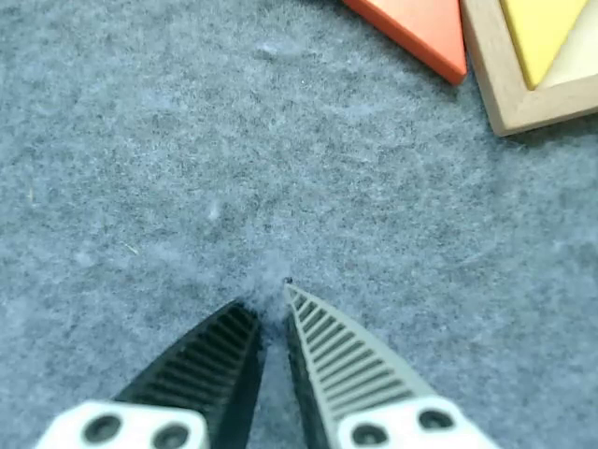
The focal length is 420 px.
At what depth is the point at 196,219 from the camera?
13.7 cm

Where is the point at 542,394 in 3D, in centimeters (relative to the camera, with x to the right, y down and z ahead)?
(7.1, 4.9, 12.2)

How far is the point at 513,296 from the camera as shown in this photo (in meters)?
0.126

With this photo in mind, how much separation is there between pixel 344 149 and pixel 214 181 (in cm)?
4.3

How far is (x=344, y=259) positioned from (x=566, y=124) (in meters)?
0.079

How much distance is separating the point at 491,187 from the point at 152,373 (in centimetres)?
10.7

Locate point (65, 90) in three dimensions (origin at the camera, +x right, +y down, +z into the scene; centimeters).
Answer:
(-8.0, -4.6, 14.6)

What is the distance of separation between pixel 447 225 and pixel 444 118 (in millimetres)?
34

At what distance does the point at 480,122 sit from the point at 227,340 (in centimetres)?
9.9

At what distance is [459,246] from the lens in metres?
0.128

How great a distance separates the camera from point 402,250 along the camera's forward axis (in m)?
0.130

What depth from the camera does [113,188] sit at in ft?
0.461

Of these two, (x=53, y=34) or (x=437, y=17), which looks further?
(x=53, y=34)

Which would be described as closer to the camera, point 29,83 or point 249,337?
point 249,337

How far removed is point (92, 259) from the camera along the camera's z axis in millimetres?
139

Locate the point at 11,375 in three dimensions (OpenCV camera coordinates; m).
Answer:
(-0.093, 0.049, 0.137)

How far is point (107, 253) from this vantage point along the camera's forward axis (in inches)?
5.45

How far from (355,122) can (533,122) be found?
5.1 centimetres

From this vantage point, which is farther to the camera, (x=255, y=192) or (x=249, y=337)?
(x=255, y=192)

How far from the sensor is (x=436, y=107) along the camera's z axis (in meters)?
0.133

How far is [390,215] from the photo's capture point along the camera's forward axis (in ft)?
0.430
